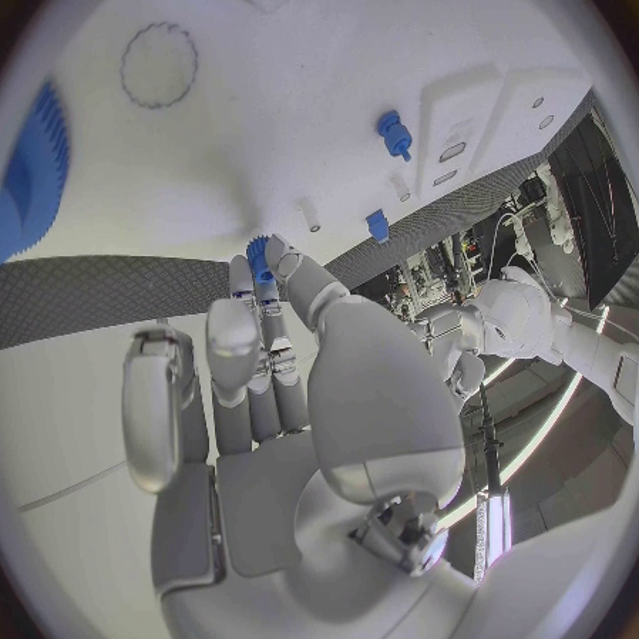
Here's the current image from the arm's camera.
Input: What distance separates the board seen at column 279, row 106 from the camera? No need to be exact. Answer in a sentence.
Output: The board seen at column 279, row 106 has a depth from the camera of 6 cm.
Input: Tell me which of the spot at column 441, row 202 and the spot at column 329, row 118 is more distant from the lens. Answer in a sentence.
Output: Looking at the spot at column 441, row 202 and the spot at column 329, row 118, the one further back is the spot at column 441, row 202.
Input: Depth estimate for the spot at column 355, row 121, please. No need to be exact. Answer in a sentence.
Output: The estimated depth of the spot at column 355, row 121 from the camera is 7 cm.
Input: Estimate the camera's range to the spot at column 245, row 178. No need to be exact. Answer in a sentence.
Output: The distance between the camera and the spot at column 245, row 178 comes out to 8 cm.
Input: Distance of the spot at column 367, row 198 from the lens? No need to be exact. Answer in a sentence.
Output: From where the picture was taken, the spot at column 367, row 198 is about 15 cm away.
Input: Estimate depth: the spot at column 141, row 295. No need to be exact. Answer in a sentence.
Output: Looking through the camera, the spot at column 141, row 295 is about 12 cm away.
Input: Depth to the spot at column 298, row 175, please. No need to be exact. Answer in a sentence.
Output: The camera is separated from the spot at column 298, row 175 by 10 cm.
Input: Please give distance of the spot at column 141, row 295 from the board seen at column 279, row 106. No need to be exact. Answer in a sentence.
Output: Measured point to point, the spot at column 141, row 295 and the board seen at column 279, row 106 are 16 cm apart.
